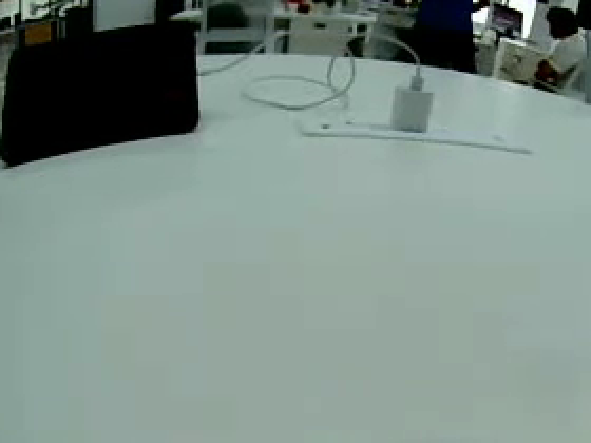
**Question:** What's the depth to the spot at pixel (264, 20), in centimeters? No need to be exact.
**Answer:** approximately 290 cm

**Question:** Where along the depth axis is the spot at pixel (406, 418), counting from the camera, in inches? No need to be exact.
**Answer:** approximately 7 in

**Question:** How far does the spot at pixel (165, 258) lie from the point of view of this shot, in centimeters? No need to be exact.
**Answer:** approximately 28 cm

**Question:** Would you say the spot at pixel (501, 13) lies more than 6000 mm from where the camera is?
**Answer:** no

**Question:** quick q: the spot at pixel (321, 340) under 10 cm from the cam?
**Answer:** no

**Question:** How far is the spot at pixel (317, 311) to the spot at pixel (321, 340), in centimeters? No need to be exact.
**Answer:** approximately 2 cm

